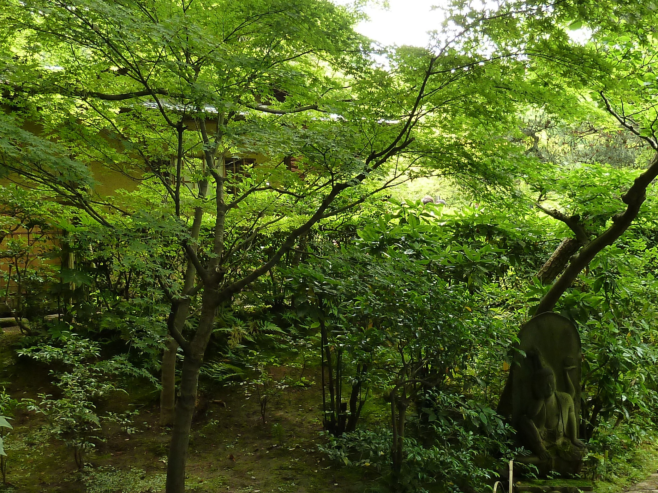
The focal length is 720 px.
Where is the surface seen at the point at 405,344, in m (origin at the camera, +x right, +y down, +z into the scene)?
(0.69, 0.89, 6.37)

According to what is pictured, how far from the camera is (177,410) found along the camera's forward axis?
19.7 ft

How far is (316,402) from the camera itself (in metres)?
10.0

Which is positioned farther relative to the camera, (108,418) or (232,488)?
(108,418)

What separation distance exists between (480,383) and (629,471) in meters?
2.73

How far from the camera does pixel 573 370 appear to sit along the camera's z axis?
8473mm

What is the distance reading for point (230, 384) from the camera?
10330 mm

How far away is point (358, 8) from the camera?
6.57 m

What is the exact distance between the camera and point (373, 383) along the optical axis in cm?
671

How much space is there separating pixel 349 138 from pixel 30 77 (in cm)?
246

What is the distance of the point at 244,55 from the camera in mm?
5419

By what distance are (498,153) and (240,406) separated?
552 cm

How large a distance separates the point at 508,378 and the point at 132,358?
5364 millimetres

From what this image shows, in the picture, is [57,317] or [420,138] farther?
[57,317]

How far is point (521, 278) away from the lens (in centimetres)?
993

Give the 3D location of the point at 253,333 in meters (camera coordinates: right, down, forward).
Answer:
(-1.17, 1.39, 11.21)

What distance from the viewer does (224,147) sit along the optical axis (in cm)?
600

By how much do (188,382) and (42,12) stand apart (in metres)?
2.98

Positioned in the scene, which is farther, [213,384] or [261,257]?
[213,384]

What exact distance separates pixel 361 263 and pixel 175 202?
69.2 inches

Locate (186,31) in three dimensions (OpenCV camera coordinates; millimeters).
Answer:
(-939, -1406, 5026)

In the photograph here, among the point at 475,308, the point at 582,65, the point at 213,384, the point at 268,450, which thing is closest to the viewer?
the point at 582,65

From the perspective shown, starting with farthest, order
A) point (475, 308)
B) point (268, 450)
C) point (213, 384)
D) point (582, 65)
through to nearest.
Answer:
point (213, 384), point (268, 450), point (475, 308), point (582, 65)
